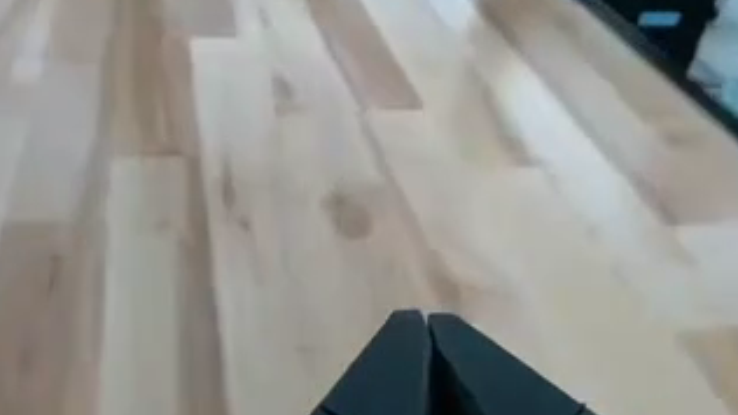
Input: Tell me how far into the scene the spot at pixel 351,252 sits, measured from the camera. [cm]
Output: Depth: 33.2 cm.
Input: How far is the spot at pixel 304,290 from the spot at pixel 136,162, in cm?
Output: About 12.3 cm.
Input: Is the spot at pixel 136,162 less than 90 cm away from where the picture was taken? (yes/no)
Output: yes
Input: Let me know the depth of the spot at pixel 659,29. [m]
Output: Roughly 0.807 m from the viewpoint.
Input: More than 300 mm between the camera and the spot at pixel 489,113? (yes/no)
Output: yes
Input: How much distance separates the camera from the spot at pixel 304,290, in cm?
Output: Estimated at 30.9 cm.
